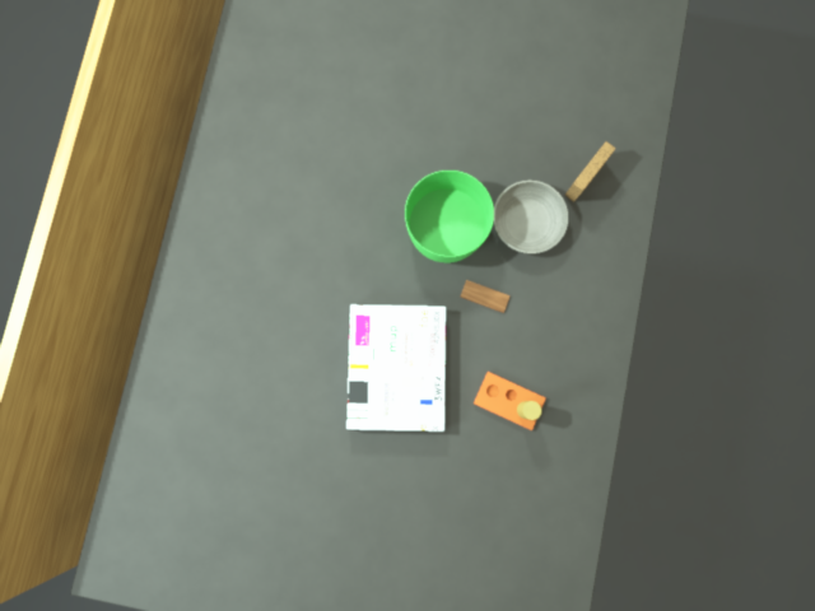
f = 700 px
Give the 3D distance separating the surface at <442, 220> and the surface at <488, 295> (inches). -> 6 in
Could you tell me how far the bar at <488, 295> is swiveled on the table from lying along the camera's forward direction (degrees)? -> 70°
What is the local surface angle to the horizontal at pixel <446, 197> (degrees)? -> 0°
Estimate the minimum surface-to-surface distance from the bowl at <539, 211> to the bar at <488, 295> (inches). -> 3 in
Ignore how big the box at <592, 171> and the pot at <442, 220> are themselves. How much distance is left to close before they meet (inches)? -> 6 in
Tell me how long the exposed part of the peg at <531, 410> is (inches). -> 2 in
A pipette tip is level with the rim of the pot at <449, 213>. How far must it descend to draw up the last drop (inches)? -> 3 in
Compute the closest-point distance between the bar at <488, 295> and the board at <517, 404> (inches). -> 4 in
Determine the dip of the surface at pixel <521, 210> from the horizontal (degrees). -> 1°
